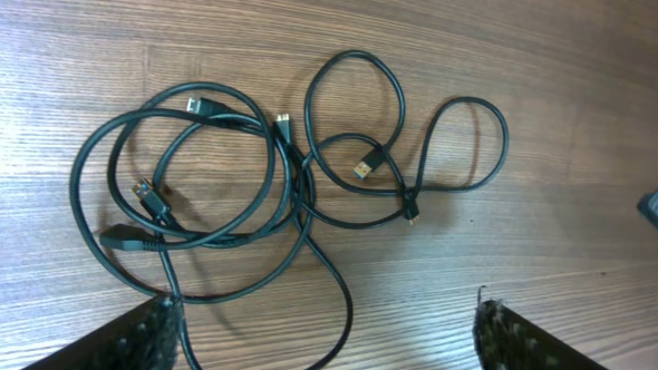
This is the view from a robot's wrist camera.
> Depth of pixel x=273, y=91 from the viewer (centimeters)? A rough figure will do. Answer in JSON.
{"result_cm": 31}
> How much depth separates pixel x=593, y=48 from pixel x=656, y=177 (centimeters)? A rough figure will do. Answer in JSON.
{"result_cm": 8}
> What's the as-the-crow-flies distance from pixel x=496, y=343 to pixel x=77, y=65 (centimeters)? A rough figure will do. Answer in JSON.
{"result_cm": 30}
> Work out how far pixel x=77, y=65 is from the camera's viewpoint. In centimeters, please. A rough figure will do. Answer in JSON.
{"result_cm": 25}
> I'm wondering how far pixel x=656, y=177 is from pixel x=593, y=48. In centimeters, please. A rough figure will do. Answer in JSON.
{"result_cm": 23}
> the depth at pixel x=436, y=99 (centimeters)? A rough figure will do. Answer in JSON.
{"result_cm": 37}
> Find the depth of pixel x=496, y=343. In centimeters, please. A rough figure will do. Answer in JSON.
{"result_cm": 9}
